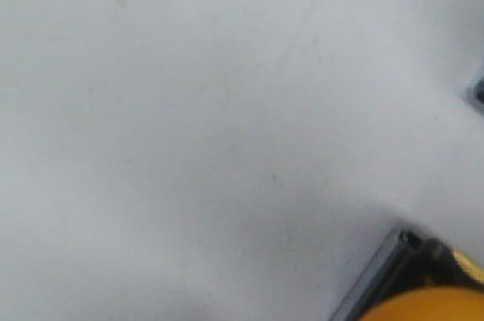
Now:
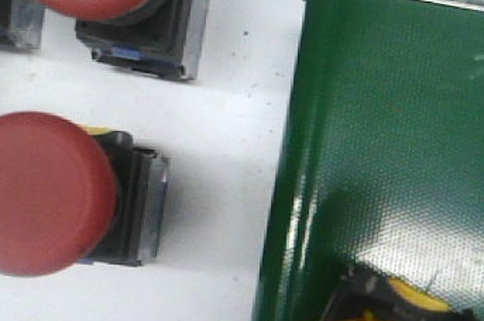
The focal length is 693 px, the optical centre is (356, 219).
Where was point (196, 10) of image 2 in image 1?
out of view
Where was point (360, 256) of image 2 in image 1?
out of view
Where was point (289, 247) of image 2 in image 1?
out of view
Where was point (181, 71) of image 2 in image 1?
out of view
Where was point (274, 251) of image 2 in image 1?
out of view
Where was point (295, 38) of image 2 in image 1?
out of view
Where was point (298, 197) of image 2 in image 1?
out of view
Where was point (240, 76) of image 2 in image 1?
out of view
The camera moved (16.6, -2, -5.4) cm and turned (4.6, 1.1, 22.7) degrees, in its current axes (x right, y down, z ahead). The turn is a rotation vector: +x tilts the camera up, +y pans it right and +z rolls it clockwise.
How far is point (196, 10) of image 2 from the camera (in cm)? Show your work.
Match in image 1: out of view, so can't triangulate
Estimated depth ≈ 22.0 cm
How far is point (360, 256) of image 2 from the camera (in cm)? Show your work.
Match in image 1: out of view, so can't triangulate
Estimated depth ≈ 16.8 cm
